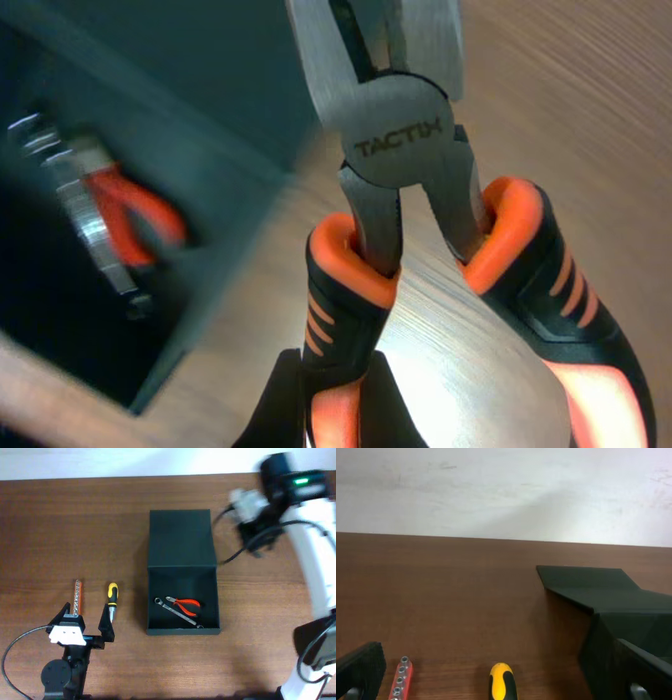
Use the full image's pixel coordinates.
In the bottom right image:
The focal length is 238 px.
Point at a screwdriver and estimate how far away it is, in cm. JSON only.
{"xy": [501, 682], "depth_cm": 24.0}
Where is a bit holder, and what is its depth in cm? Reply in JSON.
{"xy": [400, 679], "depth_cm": 24.8}
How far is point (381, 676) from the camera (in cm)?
9.4
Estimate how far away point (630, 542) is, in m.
0.694
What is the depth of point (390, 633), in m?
0.322
